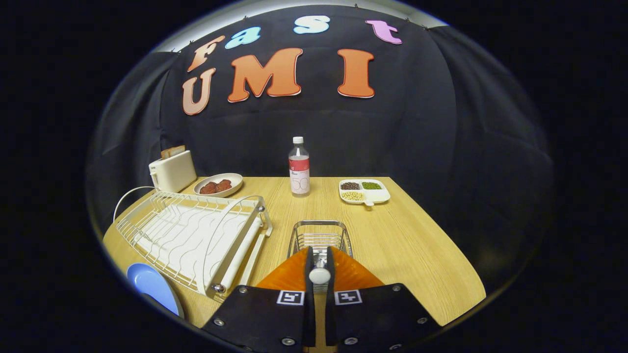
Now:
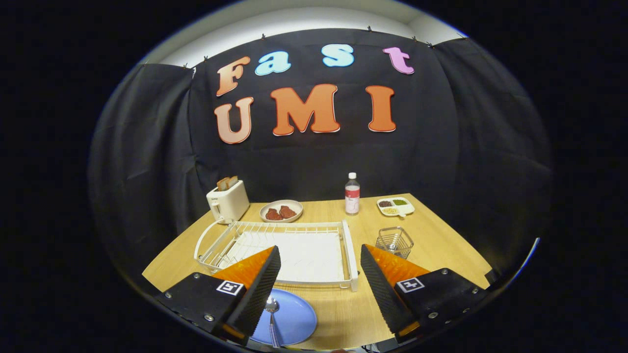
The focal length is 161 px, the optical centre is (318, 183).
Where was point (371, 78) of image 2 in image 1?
[346, 43]
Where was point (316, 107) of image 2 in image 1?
[275, 70]
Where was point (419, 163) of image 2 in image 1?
[404, 141]
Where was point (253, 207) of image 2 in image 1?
[198, 180]
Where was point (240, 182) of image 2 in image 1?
[186, 152]
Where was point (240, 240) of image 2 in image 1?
[161, 214]
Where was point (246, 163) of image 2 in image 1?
[204, 135]
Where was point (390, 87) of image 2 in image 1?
[368, 52]
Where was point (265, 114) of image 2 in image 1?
[224, 83]
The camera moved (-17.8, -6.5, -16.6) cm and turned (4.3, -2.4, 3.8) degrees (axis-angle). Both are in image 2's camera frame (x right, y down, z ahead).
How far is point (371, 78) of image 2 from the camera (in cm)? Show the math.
In image 1: (346, 43)
Lens distortion: too large to triangulate
Depth ≈ 62.8 cm
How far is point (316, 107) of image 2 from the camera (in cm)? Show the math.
In image 1: (275, 70)
Lens distortion: too large to triangulate
Depth ≈ 71.1 cm
